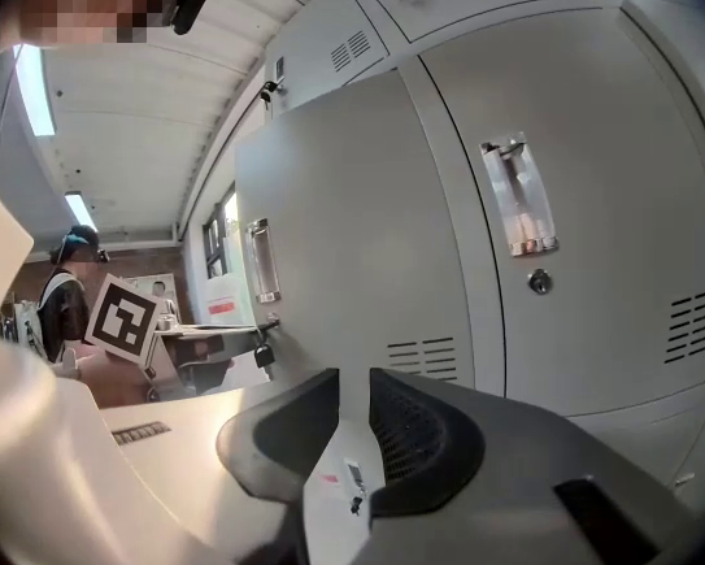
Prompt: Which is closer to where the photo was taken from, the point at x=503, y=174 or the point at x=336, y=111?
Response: the point at x=503, y=174

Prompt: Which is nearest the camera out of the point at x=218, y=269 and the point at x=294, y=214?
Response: the point at x=294, y=214

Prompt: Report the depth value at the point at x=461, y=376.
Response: 173mm

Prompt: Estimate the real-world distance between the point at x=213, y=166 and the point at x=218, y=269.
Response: 1386mm

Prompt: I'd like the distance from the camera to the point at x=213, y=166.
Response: 1679mm

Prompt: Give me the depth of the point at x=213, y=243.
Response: 2514mm

